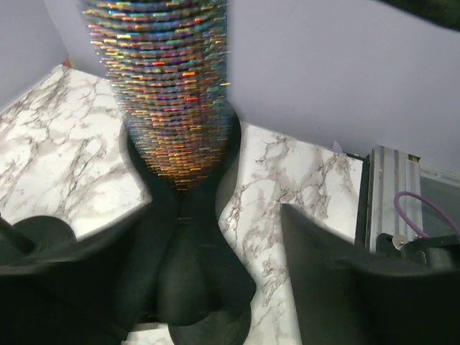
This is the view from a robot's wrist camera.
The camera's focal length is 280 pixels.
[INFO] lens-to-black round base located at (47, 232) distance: 407 mm.
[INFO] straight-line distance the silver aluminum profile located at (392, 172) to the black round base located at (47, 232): 614 mm.
